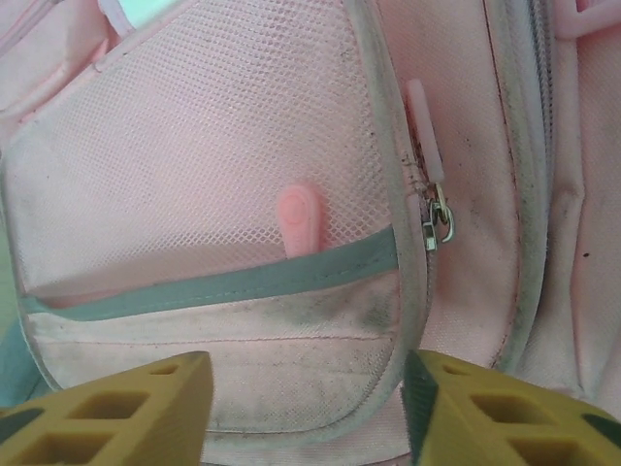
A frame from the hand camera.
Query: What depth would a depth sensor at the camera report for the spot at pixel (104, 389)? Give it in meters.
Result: 0.071 m
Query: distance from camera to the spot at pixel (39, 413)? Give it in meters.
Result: 0.063 m
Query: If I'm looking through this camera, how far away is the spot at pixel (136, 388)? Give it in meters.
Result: 0.072 m
